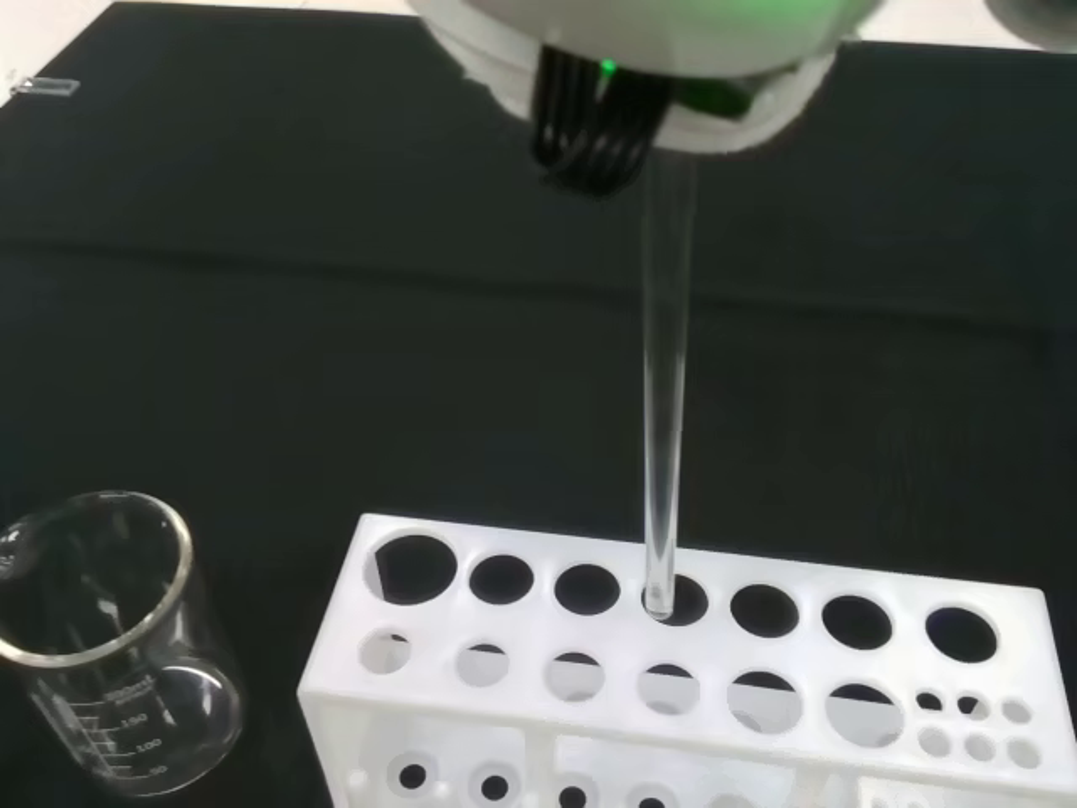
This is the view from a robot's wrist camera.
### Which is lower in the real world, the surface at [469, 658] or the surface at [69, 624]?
surface at [69, 624]

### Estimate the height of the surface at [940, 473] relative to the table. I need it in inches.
0

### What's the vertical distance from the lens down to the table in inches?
14

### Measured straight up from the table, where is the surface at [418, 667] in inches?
4

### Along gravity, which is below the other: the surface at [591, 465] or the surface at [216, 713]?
surface at [591, 465]

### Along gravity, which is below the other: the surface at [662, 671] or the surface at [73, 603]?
surface at [73, 603]

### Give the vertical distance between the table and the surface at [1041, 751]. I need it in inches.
3

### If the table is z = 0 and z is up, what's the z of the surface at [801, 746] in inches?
4

